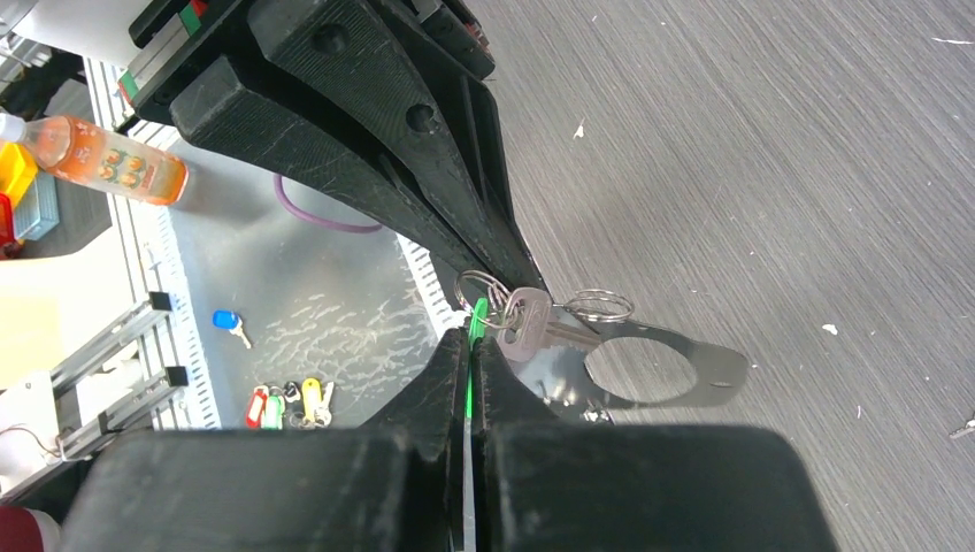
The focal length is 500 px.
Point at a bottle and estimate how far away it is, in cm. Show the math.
Location: (90, 155)
Edges: (81, 184), (99, 128)
Apparent size = √((99 − 81)² + (184 − 128)²) = 59 px
True size ≈ 7.4 cm
Distance = focal length × true size ÷ apparent size = 500 × 7.4 ÷ 59 = 62.7 cm
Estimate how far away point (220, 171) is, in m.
0.704
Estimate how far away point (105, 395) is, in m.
0.746
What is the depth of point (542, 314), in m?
0.171
